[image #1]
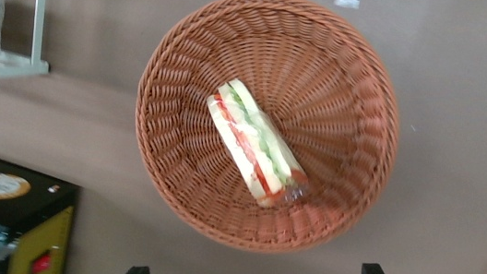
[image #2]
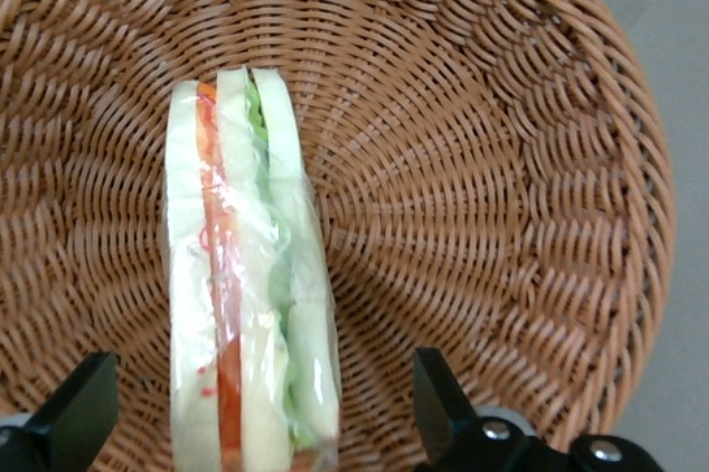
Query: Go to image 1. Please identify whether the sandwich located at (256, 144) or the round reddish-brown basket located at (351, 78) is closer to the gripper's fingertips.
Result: sandwich
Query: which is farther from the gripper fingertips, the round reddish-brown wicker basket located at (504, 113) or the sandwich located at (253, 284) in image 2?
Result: round reddish-brown wicker basket
